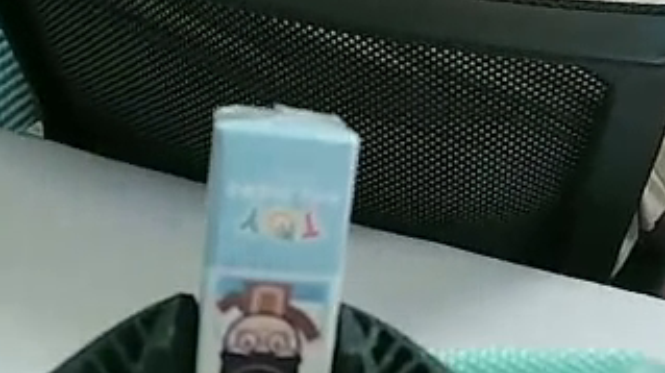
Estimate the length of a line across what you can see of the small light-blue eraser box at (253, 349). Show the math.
Actual size ≈ 1.8 cm
Edge pixels: (199, 345), (332, 355)
Apparent size = √((332 - 199)² + (355 - 345)²) = 133 px
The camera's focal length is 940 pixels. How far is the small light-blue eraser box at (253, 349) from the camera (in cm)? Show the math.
Distance = focal length × actual size / apparent size = 940 × 1.8 / 133 = 12.7 cm
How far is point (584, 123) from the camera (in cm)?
42.2
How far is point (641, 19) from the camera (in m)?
0.364
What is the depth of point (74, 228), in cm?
48.3
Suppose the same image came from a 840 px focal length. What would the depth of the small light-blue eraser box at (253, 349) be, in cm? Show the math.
Distance = focal length × actual size / apparent size = 840 × 1.8 / 133 = 11.4 cm
